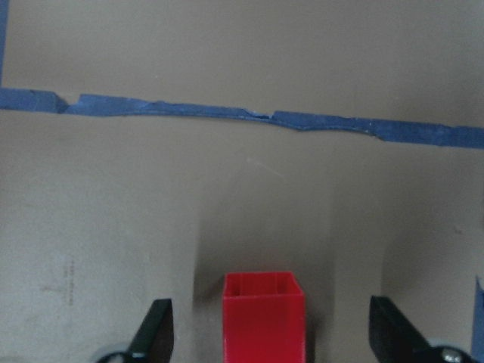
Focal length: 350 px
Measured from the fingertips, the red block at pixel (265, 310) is 3 cm away.
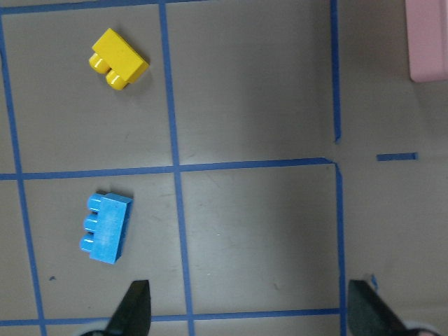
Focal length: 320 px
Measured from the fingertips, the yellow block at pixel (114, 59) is 39 cm away.
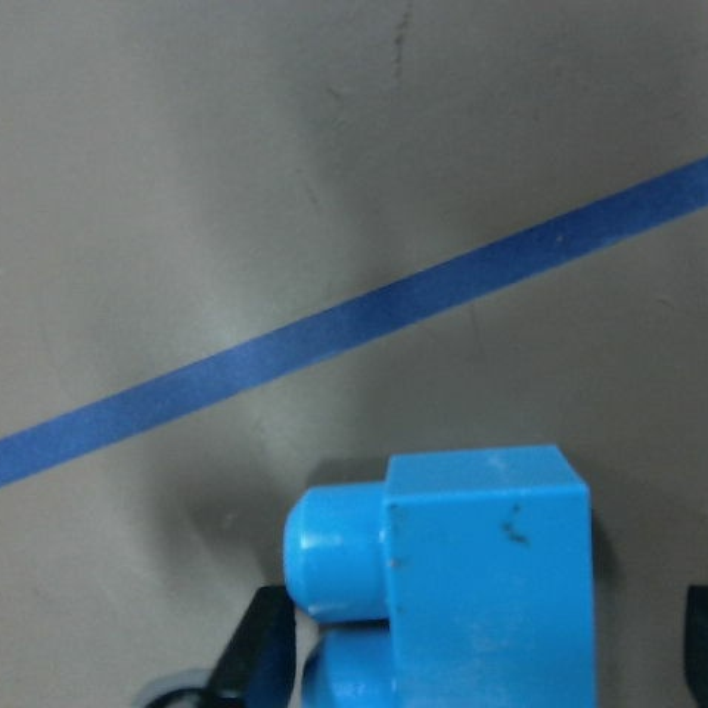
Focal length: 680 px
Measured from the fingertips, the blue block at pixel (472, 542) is 4 cm away.
